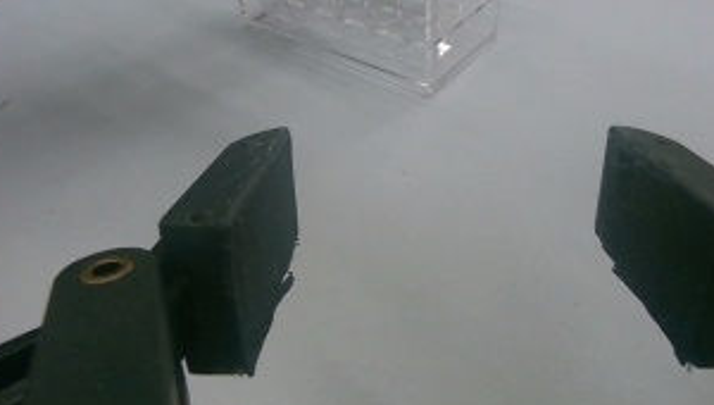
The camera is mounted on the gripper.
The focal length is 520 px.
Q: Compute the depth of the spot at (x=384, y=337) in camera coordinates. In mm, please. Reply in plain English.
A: The z-distance from the camera to the spot at (x=384, y=337) is 190 millimeters.
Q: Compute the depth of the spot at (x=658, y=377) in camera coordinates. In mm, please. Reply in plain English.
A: The z-distance from the camera to the spot at (x=658, y=377) is 169 millimeters.
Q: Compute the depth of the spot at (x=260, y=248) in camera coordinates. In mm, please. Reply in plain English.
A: The z-distance from the camera to the spot at (x=260, y=248) is 85 millimeters.
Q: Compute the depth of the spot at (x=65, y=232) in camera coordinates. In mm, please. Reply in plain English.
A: The z-distance from the camera to the spot at (x=65, y=232) is 239 millimeters.
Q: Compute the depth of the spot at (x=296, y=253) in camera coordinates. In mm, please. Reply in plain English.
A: The z-distance from the camera to the spot at (x=296, y=253) is 220 millimeters.
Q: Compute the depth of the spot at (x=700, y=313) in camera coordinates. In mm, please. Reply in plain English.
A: The z-distance from the camera to the spot at (x=700, y=313) is 72 millimeters.
